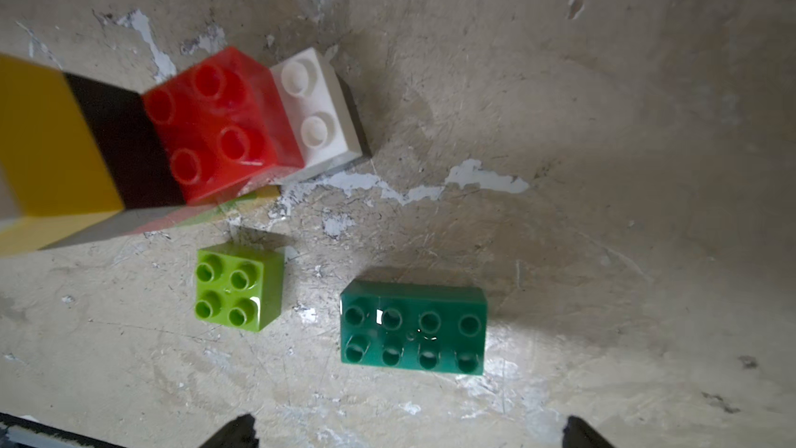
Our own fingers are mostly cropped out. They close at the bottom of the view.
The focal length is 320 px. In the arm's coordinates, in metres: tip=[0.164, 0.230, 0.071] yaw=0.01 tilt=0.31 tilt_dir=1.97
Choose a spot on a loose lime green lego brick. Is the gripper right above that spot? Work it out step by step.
Loose lime green lego brick: at (238, 288)
Going straight down, the gripper lands at: (416, 363)
Offset right in the picture ~ -0.078 m
Offset up in the picture ~ 0.029 m
Picture right, in the arm's axes = (cos(yaw), sin(yaw)) = (cos(0.01), sin(0.01)) = (1.000, 0.010)
Picture up, in the arm's axes = (-sin(yaw), cos(yaw)) = (-0.010, 1.000)
Move = offset right * picture right + offset up * picture up = -0.078 * (1.000, 0.010) + 0.029 * (-0.010, 1.000) = (-0.078, 0.028) m
New position = tip + move = (0.164, 0.230) + (-0.078, 0.028) = (0.086, 0.258) m
Length of the move = sqrt((-0.078)**2 + 0.028**2) = 0.083 m
Lined up (within 0.02 m)? 0.083 >= 0.02, so no
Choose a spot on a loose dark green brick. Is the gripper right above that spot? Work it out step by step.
Loose dark green brick: at (413, 328)
Going straight down, the gripper lands at: (416, 363)
Offset right in the picture ~ -0.002 m
Offset up in the picture ~ 0.014 m
Picture right, in the arm's axes = (cos(yaw), sin(yaw)) = (cos(0.01), sin(0.01)) = (1.000, 0.010)
Picture up, in the arm's axes = (-sin(yaw), cos(yaw)) = (-0.010, 1.000)
Move = offset right * picture right + offset up * picture up = -0.002 * (1.000, 0.010) + 0.014 * (-0.010, 1.000) = (-0.002, 0.014) m
New position = tip + move = (0.164, 0.230) + (-0.002, 0.014) = (0.162, 0.244) m
Length of the move = sqrt((-0.002)**2 + 0.014**2) = 0.014 m
Lined up (within 0.02 m)? 0.014 < 0.02, so yes
